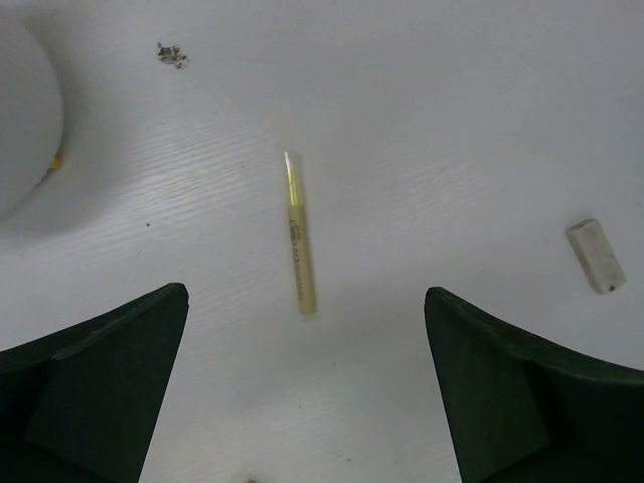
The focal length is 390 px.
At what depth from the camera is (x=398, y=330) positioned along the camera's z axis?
0.941 ft

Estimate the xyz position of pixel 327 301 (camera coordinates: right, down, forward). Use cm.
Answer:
(0.7, 3.8, 28.2)

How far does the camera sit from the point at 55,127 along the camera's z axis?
24.0cm

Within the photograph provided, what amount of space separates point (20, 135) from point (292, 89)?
0.165 meters

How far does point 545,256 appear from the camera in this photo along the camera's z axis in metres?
0.292

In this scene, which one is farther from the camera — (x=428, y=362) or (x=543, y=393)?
(x=428, y=362)

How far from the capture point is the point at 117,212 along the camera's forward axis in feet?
0.886

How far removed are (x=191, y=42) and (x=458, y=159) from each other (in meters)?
0.205

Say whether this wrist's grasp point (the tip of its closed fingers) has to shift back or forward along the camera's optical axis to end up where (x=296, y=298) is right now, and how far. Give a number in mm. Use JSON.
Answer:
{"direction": "forward", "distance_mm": 131}

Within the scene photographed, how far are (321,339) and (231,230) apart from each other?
3.94 inches

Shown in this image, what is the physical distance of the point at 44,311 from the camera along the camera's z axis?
0.269 m

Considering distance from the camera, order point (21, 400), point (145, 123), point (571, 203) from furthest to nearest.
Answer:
point (571, 203) > point (145, 123) > point (21, 400)

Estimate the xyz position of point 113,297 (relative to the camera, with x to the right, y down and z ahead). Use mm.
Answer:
(-142, 35, 272)

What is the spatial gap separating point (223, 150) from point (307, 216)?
74 mm

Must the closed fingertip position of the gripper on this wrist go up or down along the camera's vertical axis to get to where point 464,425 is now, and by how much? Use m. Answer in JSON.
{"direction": "down", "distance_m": 0.032}

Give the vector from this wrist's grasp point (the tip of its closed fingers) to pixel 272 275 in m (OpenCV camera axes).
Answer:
(-0.027, 0.003, 0.130)

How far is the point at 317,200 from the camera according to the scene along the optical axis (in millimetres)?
279

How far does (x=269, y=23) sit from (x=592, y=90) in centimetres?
24.2

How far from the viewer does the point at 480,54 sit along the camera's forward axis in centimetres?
28.3

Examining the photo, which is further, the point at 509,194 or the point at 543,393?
the point at 509,194

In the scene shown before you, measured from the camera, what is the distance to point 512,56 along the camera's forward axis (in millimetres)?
285

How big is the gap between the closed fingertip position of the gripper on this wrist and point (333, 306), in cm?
13.7

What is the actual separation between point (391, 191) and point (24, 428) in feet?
0.817

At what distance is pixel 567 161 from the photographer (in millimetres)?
291

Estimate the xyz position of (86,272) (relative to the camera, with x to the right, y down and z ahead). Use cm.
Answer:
(-16.0, 1.7, 27.0)

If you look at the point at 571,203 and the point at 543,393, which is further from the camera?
the point at 571,203

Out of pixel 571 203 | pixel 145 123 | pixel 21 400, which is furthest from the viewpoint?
pixel 571 203
